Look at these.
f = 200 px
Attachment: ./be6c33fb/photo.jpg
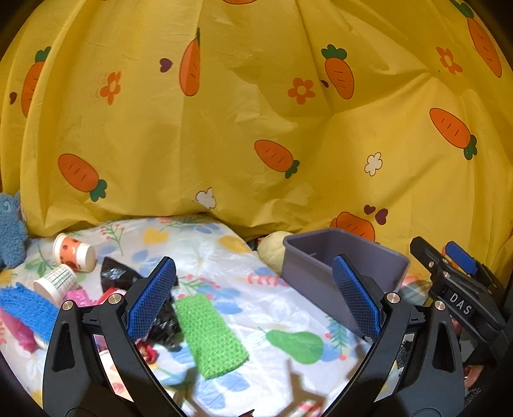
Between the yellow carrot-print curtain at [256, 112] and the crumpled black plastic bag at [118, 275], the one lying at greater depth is the yellow carrot-print curtain.
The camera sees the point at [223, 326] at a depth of 21 centimeters.
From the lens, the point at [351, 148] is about 54 centimeters away.
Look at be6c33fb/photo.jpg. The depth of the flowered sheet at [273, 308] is 28 centimeters.
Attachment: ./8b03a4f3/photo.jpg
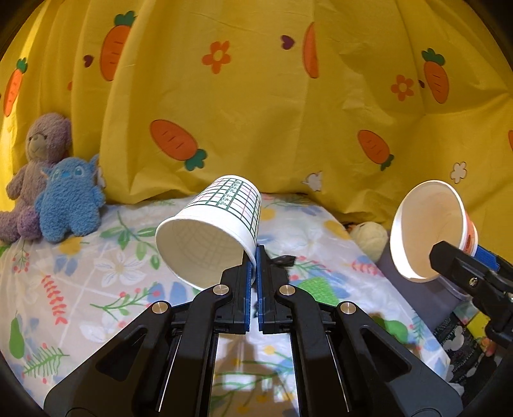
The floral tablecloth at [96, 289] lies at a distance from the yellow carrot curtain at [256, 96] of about 45 centimeters.
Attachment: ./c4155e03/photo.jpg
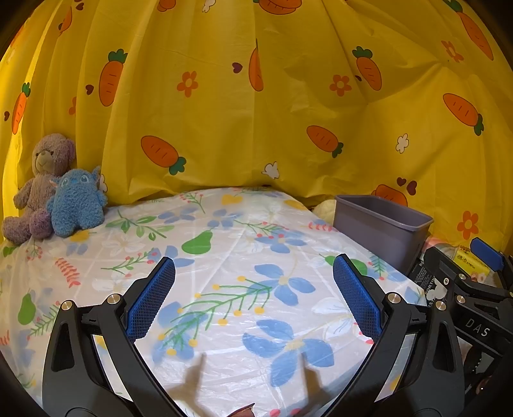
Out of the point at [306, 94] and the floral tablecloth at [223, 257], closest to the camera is the floral tablecloth at [223, 257].
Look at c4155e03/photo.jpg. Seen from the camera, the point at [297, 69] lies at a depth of 55 centimeters.
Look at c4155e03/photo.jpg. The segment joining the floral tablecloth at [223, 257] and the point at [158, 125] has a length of 44 centimeters.
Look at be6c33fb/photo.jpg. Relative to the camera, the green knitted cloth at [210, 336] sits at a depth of 19 centimeters.
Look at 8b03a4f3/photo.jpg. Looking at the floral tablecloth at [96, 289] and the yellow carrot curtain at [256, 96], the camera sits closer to the floral tablecloth.
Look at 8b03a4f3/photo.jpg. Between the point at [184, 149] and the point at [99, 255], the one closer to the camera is the point at [99, 255].
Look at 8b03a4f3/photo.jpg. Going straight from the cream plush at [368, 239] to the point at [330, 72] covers 45 centimeters.
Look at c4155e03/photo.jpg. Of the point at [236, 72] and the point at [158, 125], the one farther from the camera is the point at [158, 125].
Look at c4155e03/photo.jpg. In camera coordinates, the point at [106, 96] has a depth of 38 centimeters.
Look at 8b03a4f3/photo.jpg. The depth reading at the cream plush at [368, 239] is 45 centimeters.
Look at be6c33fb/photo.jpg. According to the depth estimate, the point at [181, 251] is 38 centimeters from the camera.
